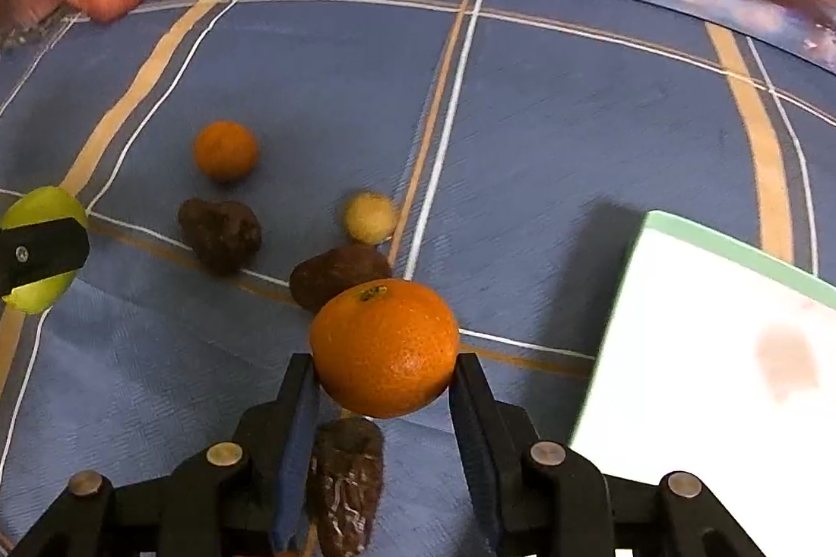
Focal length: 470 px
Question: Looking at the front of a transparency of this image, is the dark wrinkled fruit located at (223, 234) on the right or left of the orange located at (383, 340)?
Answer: left

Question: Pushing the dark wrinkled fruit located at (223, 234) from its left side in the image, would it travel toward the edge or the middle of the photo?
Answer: the middle

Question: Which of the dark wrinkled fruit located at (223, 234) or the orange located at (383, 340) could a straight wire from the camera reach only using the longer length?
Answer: the dark wrinkled fruit

